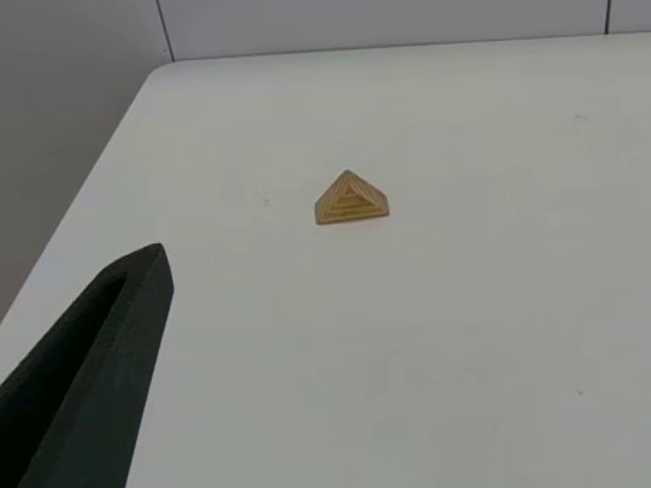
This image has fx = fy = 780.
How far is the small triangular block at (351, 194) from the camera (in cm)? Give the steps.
Physical size ~ 4.0 cm
Endpoints: (318, 199), (379, 191)
Size in the image = sqrt((379 - 318)**2 + (199 - 191)**2) = 62 px
Depth = focal length * physical size / size in the image = 780 * 4.0 / 62 = 50.3 cm
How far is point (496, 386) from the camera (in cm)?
38.9
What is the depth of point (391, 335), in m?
0.422
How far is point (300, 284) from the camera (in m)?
0.459
